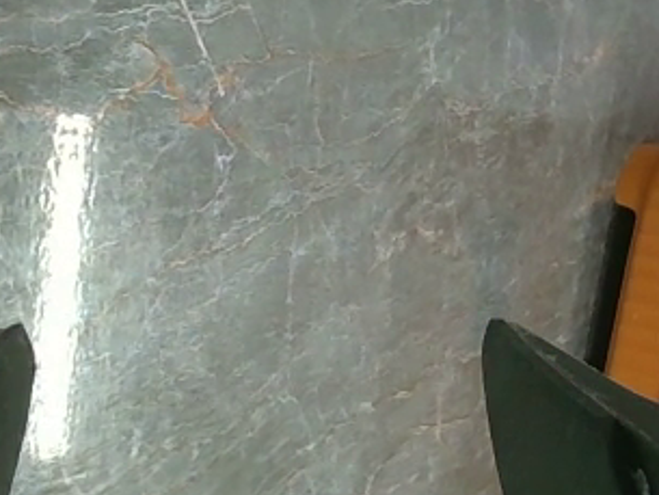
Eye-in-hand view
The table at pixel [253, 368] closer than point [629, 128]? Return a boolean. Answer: True
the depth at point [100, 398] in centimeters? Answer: 28.3
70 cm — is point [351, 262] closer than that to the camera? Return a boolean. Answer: True
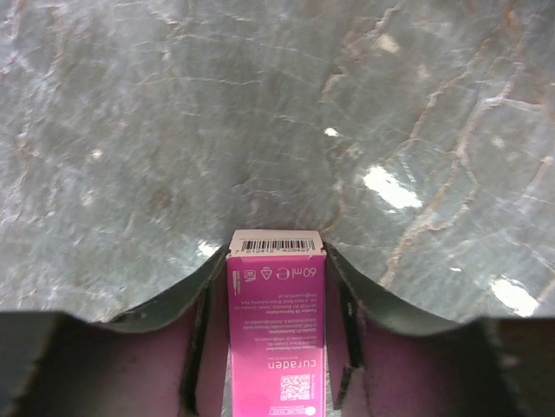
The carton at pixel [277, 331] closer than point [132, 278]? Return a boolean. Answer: True
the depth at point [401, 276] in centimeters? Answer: 15.8
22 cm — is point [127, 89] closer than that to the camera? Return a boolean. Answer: True
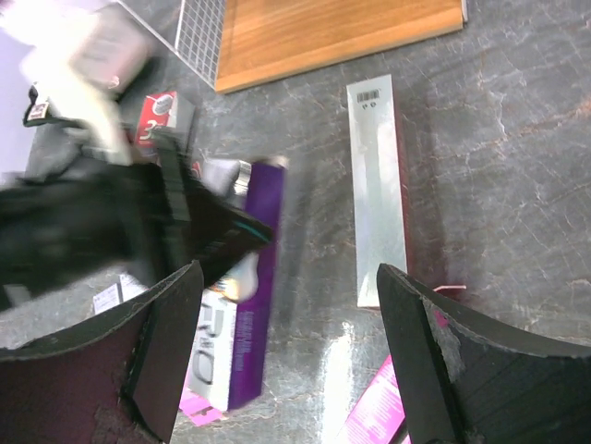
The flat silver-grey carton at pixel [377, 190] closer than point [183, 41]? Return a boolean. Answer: True
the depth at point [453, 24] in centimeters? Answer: 34.0
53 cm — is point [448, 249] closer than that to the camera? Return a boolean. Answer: True
